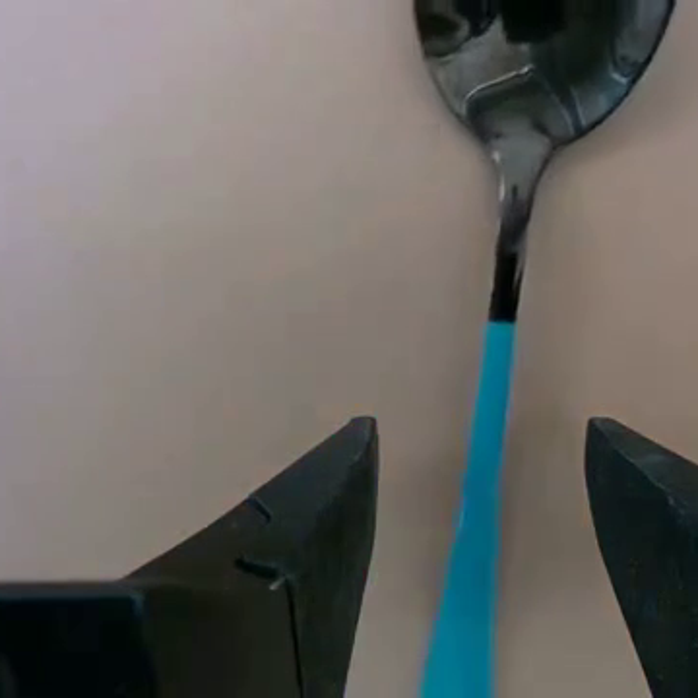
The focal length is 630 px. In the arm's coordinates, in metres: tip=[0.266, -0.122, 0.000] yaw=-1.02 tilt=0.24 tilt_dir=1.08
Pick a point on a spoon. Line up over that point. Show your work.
Spoon: at (497, 291)
Going straight down, the gripper lands at: (499, 431)
Gap right in the picture ≈ -0.002 m
Gap up in the picture ≈ 0.028 m
Picture right, in the arm's axes = (cos(yaw), sin(yaw)) = (cos(-1.02), sin(-1.02)) = (0.523, -0.852)
Picture up, in the arm's axes = (-sin(yaw), cos(yaw)) = (0.852, 0.523)
Move = gap right × picture right + gap up × picture up = -0.002 × (0.523, -0.852) + 0.028 × (0.852, 0.523) = (0.023, 0.016) m
Target = tip + move = (0.266, -0.122) + (0.023, 0.016) = (0.289, -0.106) m
Distance to move = √(0.023² + 0.016²) = 0.028 m
Lined up before moving (within 0.02 m)? 0.028 ≥ 0.02, so no
